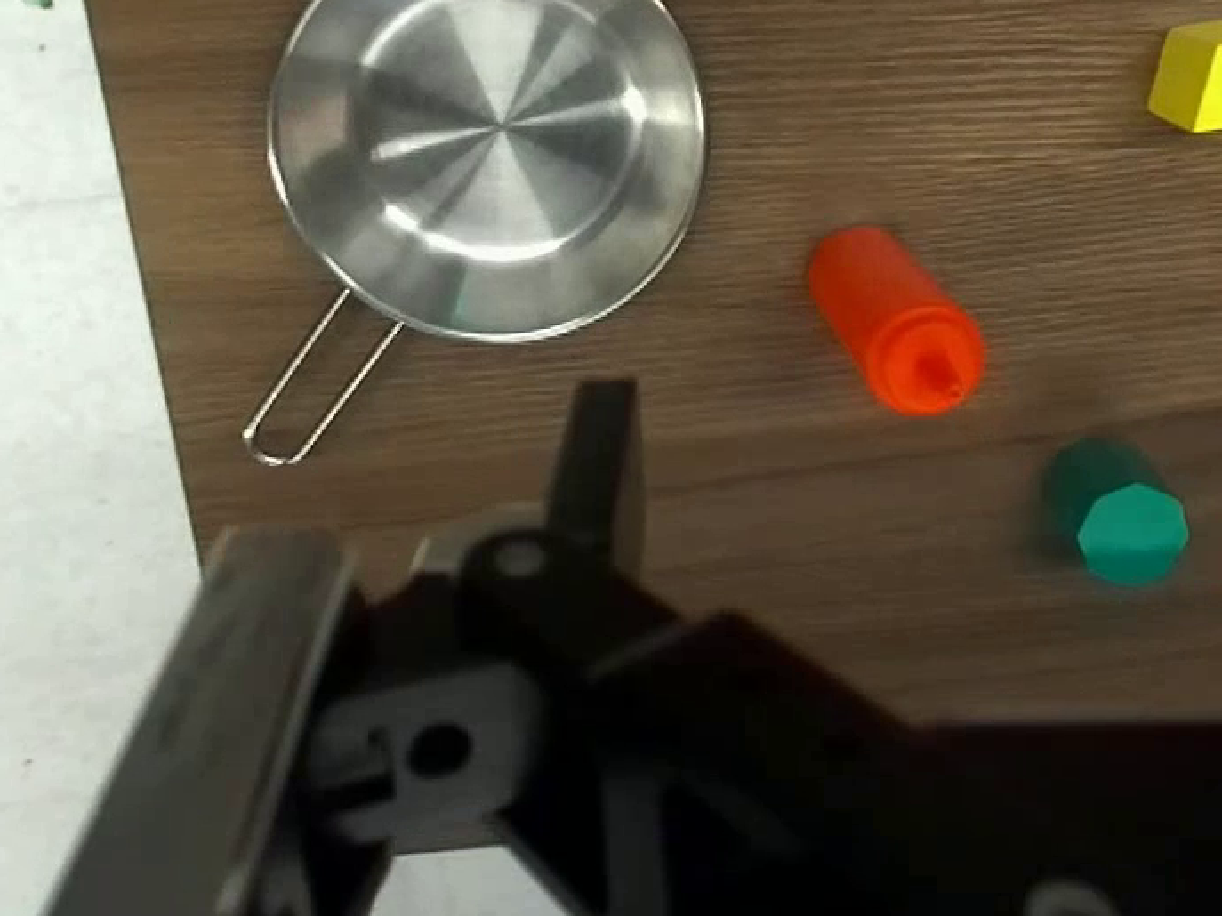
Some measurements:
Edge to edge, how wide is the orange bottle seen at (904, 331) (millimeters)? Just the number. 35
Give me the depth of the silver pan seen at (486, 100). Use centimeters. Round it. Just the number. 43
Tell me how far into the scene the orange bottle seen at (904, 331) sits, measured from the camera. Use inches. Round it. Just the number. 15
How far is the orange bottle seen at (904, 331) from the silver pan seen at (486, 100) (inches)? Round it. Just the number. 6
